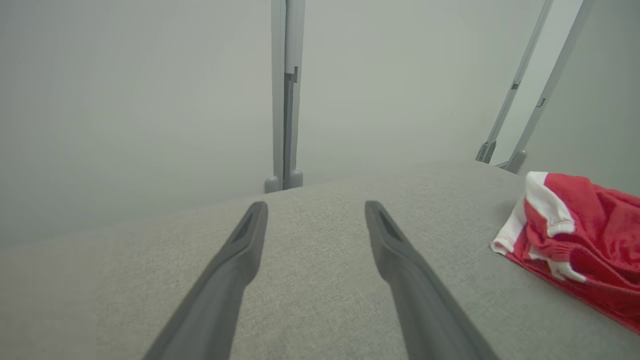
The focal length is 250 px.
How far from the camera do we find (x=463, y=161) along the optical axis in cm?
53.9

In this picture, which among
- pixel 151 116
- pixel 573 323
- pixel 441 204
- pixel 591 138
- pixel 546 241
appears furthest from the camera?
pixel 591 138

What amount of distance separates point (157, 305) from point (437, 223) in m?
0.299

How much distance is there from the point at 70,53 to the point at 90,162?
0.592 ft

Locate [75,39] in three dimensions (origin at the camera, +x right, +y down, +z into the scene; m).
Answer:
(-0.370, -0.229, 0.347)

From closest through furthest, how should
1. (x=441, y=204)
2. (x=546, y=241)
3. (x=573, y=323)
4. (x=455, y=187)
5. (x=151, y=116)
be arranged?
(x=573, y=323), (x=546, y=241), (x=441, y=204), (x=455, y=187), (x=151, y=116)

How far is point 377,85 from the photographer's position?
0.676 m

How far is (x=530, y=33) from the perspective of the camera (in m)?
0.872

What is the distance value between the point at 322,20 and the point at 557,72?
0.912 metres

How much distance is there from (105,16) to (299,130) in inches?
16.14

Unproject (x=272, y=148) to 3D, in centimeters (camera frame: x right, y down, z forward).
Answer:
(-12.0, -10.6, 61.6)

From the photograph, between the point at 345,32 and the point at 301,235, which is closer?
the point at 301,235

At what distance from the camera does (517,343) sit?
0.177 meters

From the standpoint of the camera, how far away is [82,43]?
35.3cm

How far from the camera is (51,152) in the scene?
394 millimetres

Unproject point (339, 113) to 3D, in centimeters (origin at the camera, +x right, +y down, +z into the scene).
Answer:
(5.2, -21.1, 66.4)

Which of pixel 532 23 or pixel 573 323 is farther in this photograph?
pixel 532 23

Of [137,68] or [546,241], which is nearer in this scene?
[546,241]

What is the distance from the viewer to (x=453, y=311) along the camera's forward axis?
0.202 feet

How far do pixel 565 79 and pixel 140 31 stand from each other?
1.254 metres

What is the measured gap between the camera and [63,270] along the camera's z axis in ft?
0.681

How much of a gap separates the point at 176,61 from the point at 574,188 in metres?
0.619

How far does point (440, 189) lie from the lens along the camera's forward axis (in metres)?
0.390
